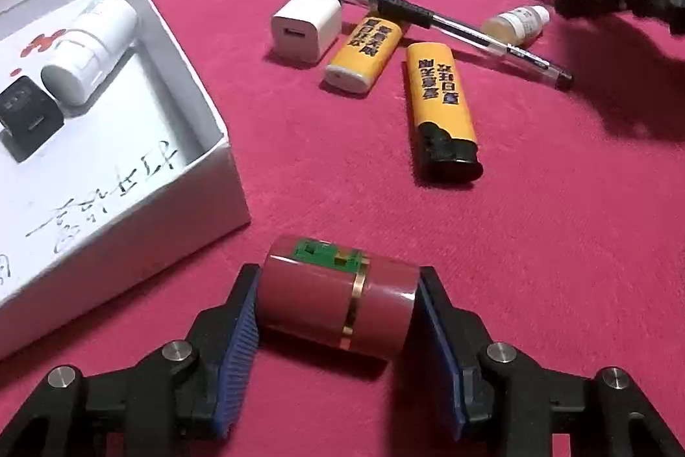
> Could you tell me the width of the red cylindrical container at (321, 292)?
2.7 centimeters
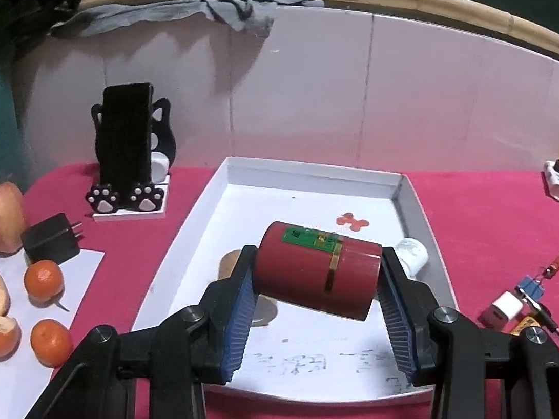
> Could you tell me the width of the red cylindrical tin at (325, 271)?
2.7 centimeters
